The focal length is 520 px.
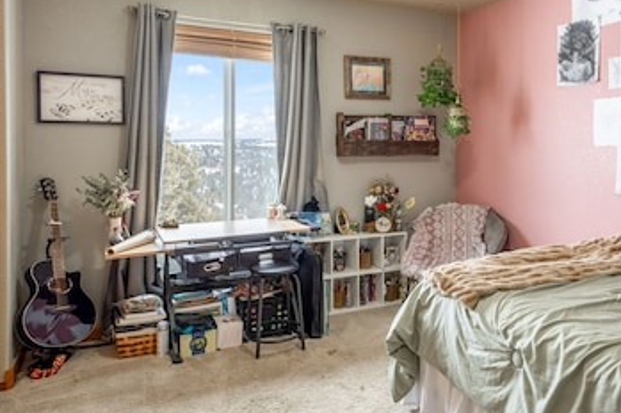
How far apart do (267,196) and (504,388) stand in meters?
2.68

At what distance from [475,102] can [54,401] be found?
11.6 ft

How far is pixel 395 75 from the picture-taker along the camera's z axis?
4380 mm

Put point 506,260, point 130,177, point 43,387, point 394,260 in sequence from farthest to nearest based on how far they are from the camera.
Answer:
point 394,260 > point 130,177 > point 43,387 > point 506,260

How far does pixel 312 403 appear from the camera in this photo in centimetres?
278

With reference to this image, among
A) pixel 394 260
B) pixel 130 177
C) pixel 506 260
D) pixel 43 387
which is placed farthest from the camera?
pixel 394 260

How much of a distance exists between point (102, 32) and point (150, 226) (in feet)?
4.36

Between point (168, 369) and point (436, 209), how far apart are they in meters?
2.27

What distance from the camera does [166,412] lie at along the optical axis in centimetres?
281

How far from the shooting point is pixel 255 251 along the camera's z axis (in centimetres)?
336

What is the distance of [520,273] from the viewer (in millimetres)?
2328

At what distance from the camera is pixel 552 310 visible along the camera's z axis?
1.92 meters

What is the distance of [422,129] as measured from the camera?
14.6ft

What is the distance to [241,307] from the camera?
150 inches

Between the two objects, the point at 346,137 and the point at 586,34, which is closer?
the point at 586,34

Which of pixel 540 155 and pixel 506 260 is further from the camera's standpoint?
pixel 540 155

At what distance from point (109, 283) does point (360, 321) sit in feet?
5.68

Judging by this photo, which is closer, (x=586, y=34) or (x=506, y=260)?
(x=506, y=260)

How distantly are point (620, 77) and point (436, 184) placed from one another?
76.8 inches

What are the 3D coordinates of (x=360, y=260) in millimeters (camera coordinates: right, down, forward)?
(432, 436, 4310)

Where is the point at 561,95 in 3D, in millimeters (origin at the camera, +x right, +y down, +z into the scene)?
(1797, -791, 3410)

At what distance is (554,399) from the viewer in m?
1.67

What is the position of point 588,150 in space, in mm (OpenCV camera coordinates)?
(1886, -373, 3237)
